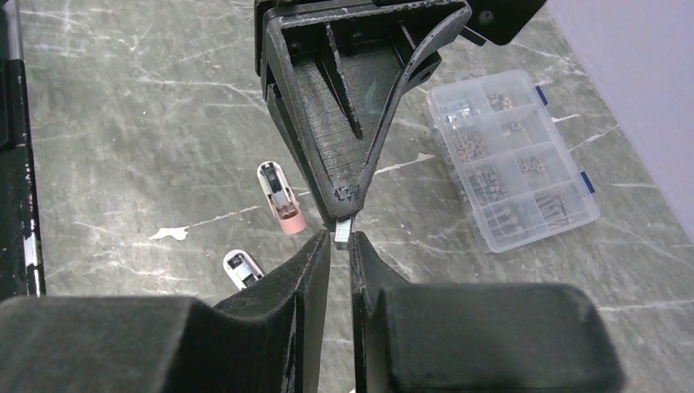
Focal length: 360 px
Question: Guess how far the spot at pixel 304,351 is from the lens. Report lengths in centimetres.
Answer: 7.5 cm.

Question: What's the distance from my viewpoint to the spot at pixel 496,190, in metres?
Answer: 0.389 m.

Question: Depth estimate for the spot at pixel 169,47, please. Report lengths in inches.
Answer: 17.5 in.

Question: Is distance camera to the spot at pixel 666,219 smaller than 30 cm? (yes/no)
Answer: No.

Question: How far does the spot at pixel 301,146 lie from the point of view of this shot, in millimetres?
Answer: 149 mm.

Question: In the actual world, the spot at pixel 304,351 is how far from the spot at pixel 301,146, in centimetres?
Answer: 9.2 cm.

